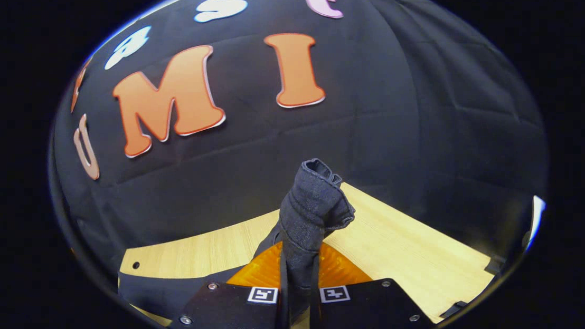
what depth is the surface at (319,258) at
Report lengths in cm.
10.1
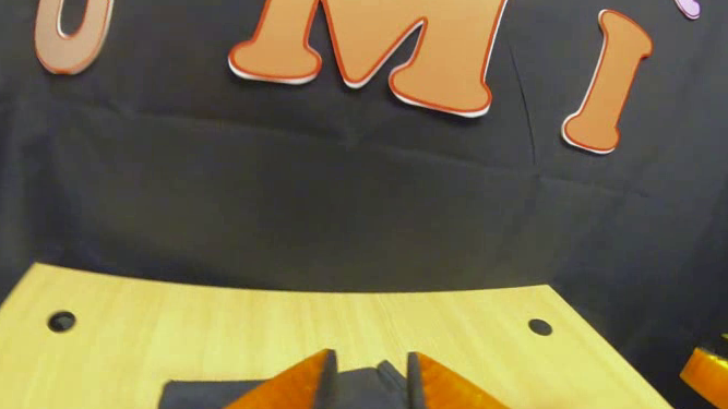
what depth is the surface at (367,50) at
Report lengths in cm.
41.2
